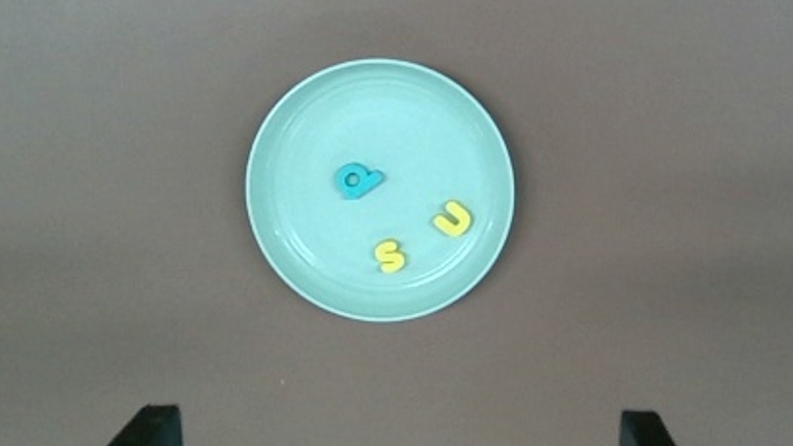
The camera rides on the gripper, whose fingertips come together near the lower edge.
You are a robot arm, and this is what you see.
Left of the end effector or right of it, where's the blue plate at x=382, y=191? left
If I'm looking through this camera, how far away is the blue plate? roughly 0.570m
